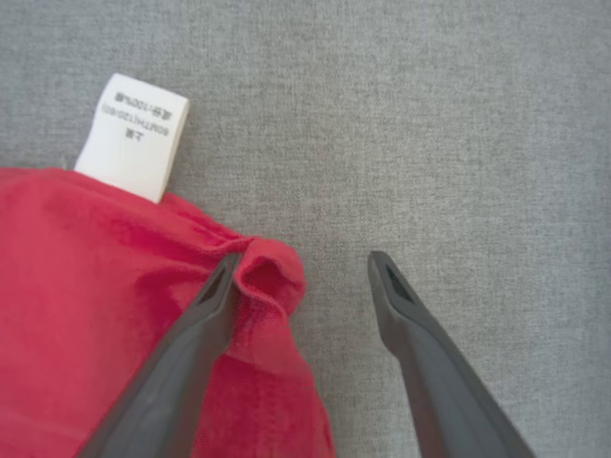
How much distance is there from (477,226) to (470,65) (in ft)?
0.20

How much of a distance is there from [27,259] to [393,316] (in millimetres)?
115

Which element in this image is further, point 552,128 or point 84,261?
point 552,128

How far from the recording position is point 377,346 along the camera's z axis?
11.0 centimetres

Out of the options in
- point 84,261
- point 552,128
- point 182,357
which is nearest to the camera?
point 182,357

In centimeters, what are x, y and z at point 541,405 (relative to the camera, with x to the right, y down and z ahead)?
(9.5, 7.1, 11.4)

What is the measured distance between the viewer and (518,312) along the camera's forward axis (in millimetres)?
115

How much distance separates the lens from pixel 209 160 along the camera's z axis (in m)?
0.11

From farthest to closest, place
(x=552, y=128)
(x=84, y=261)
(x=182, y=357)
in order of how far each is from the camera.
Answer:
(x=552, y=128) > (x=84, y=261) > (x=182, y=357)

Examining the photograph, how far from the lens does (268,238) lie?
0.11m

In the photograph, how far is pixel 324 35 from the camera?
11.7 centimetres

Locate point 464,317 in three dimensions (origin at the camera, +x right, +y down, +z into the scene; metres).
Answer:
(0.060, 0.033, 0.113)

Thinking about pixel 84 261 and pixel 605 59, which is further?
pixel 605 59

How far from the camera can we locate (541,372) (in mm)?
115

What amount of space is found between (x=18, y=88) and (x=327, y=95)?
0.10 meters

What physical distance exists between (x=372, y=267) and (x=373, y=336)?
0.088 feet

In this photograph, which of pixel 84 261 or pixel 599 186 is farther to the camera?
pixel 599 186

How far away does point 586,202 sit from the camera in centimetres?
11.9

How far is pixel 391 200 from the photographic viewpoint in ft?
0.37

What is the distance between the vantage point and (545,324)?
11.5 cm

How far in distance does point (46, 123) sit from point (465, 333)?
6.49 inches

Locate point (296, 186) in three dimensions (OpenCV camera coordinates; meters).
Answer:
(-0.003, -0.015, 0.111)

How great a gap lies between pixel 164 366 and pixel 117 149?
7.3cm
